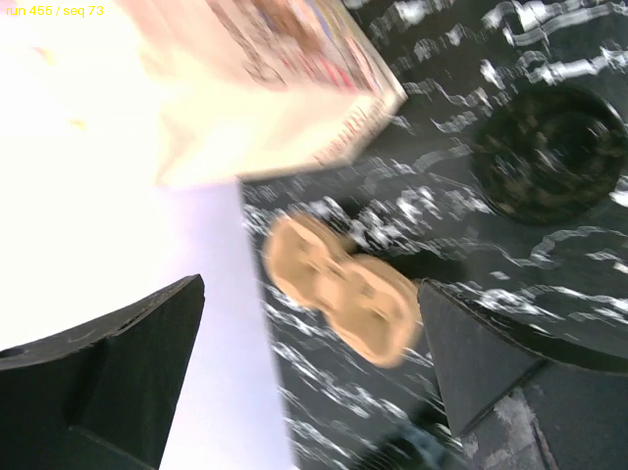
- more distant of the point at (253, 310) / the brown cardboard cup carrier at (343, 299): The point at (253, 310).
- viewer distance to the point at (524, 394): 0.077 metres.
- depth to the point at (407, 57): 0.375 metres.
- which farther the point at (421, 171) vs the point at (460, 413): The point at (421, 171).
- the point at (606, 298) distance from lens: 0.310 metres.
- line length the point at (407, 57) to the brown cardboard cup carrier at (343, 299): 0.267 metres.
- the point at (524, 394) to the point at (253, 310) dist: 0.621 metres.
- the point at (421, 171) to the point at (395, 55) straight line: 0.120 metres.
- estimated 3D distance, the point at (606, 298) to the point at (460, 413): 0.281 metres.
